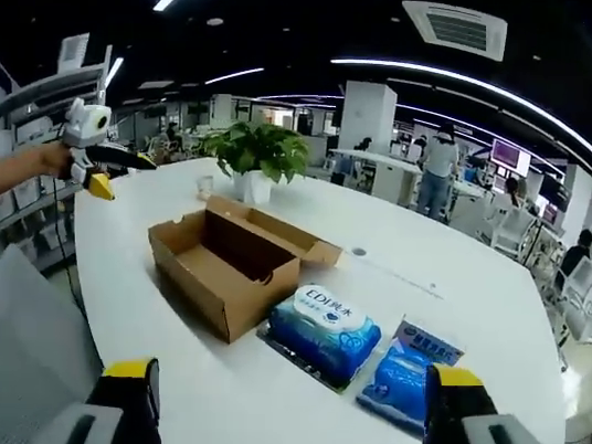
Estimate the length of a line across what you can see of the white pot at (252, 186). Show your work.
Physical size ≈ 13.6 cm
Opposite edges: (234, 187), (271, 187)
Apparent size = 271 - 234 = 37 px
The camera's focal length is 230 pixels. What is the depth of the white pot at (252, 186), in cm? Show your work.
Depth = focal length * physical size / apparent size = 230 * 13.6 / 37 = 84.5 cm
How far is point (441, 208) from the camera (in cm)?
240.2
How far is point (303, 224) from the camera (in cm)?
70.9
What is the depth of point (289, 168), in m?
0.792
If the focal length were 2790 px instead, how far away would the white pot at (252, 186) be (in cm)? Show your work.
Depth = focal length * physical size / apparent size = 2790 * 13.6 / 37 = 1025.5 cm
